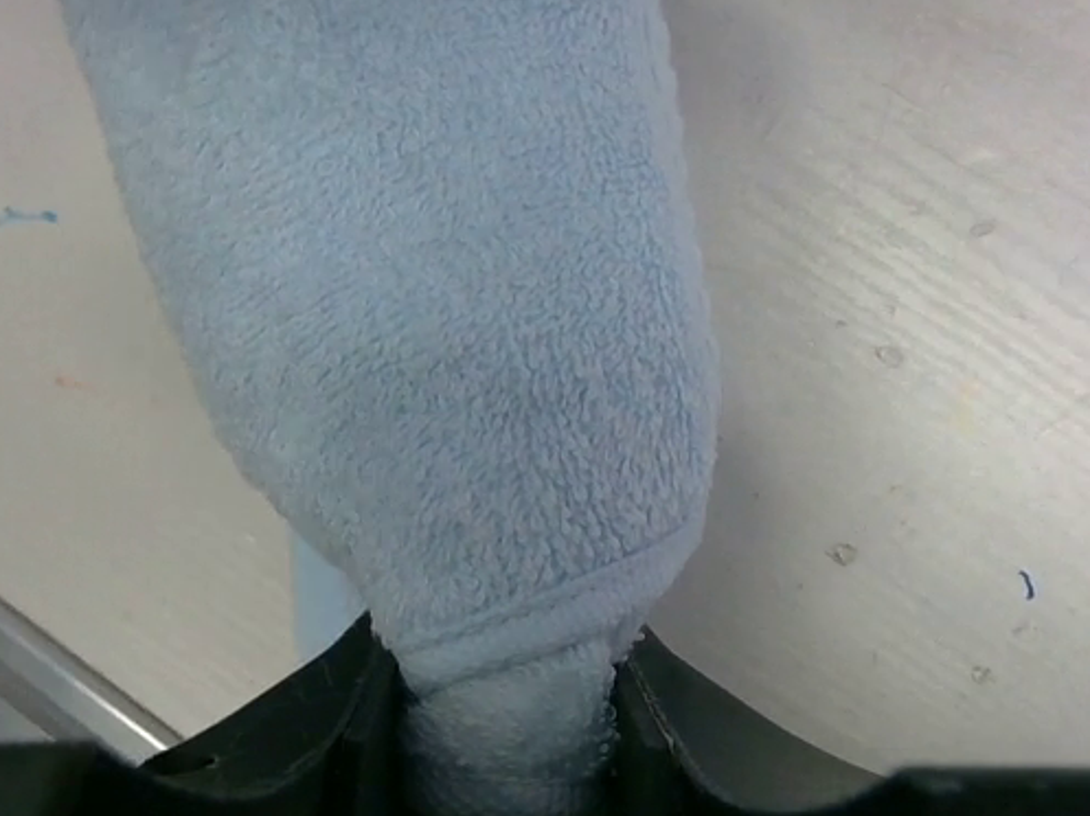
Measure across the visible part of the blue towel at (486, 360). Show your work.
Physical size: about 6.4 cm
Edge pixels: (228, 447), (700, 289)
Size in the image = sqrt((700 - 228)^2 + (447 - 289)^2) = 498 px
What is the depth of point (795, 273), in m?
0.151
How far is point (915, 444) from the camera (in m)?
0.150
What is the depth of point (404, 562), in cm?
9.8
